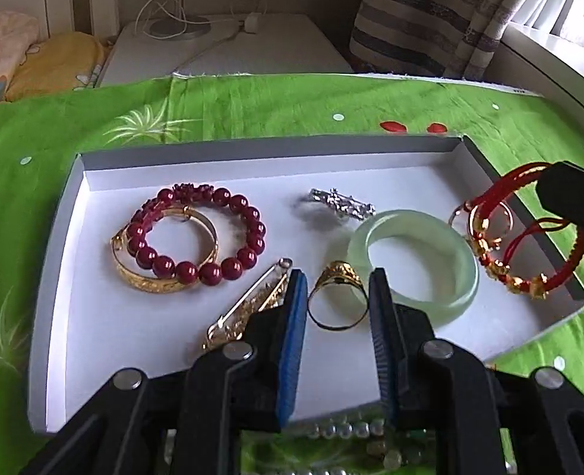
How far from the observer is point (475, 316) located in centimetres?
19.5

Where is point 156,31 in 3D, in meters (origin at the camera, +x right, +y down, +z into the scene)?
(-0.338, -0.469, 0.727)

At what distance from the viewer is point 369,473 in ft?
0.465

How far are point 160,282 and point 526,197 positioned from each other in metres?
0.295

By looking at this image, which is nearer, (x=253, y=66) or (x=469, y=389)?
(x=469, y=389)

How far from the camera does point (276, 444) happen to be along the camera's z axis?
5.84 inches

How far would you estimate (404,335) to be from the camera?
0.088 meters

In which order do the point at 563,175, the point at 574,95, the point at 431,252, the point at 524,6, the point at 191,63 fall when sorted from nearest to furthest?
the point at 563,175, the point at 431,252, the point at 574,95, the point at 524,6, the point at 191,63

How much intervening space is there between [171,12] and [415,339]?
0.958 meters

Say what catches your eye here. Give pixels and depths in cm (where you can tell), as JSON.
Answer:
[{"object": "white tray", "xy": [60, 229], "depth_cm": 17.2}, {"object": "red cord bracelet", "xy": [521, 241]}, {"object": "gold ring", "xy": [337, 297]}]

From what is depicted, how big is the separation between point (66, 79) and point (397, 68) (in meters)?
0.713

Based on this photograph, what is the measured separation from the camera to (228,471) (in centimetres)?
5.4

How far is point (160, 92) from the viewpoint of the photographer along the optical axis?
30.5 centimetres

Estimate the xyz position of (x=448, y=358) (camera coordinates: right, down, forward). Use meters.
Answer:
(0.034, 0.028, 0.074)

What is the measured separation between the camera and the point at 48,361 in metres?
0.132

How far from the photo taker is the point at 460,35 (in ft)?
1.949

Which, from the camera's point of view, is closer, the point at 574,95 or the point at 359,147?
the point at 359,147

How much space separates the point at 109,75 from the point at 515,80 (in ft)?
2.485
